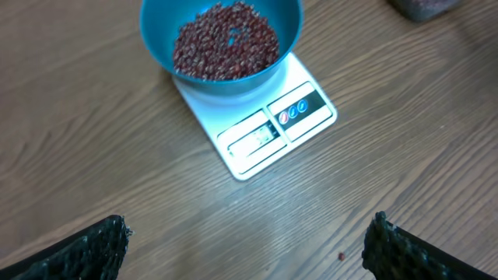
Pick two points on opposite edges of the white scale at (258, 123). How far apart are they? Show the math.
Physical size ≈ 15.3 cm
Edges: (206, 131), (305, 68)
Size in the image = √((305 − 206)² + (131 − 68)²) = 117 px
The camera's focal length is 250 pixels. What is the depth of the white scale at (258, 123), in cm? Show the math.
Depth = focal length × physical size ÷ size in the image = 250 × 15.3 ÷ 117 = 32.7 cm
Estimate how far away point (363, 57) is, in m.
0.365
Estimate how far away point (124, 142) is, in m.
0.325
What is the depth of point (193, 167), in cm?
31.5
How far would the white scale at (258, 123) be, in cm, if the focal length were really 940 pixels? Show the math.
Depth = focal length × physical size ÷ size in the image = 940 × 15.3 ÷ 117 = 122.9 cm
